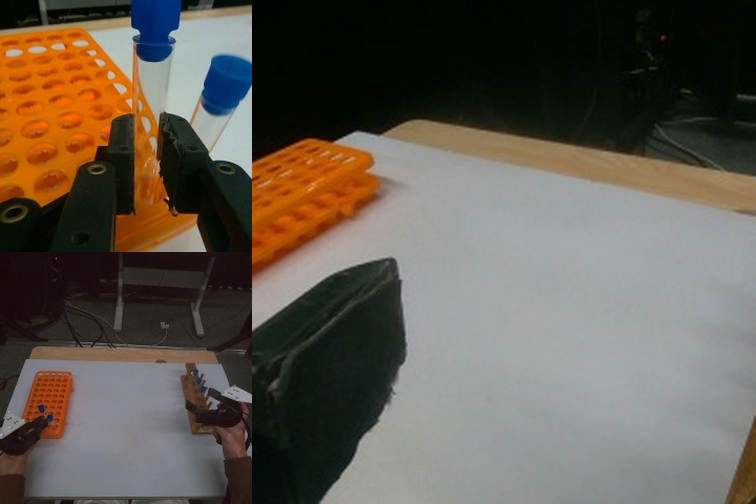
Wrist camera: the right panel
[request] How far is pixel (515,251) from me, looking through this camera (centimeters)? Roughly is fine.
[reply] That's 39 centimeters.
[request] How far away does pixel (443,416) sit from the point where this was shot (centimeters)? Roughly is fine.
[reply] Depth: 27 centimeters.
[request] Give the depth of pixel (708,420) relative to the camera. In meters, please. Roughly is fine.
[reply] Close to 0.23 meters.
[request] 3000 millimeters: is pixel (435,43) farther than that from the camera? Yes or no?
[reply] No.
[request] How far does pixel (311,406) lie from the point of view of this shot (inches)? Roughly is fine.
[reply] Looks like 3 inches.
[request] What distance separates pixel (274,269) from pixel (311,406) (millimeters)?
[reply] I'd say 415 millimeters.
